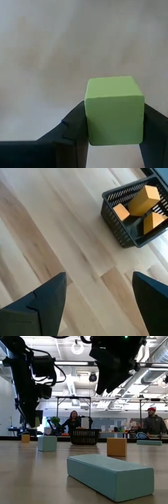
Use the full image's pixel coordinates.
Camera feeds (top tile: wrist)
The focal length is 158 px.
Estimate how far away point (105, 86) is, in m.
0.094
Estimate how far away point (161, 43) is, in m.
0.160
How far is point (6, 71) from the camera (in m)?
0.161
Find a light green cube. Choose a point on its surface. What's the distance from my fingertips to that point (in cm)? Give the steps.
Where the fingertips would meet: pixel (111, 109), depth ≈ 11.0 cm
Light green cube: pixel (114, 109), depth ≈ 8.0 cm
Ahead = object depth - fingertip depth = 8.0 - 11.0 = -3.0 cm
Right of the fingertips ≈ -0.1 cm
Down from the fingertips ≈ -0.5 cm
Total distance = √(ahead² + right² + down²) = √((-3.0)² + (-0.1)² + (-0.5)²) = 3.0 cm
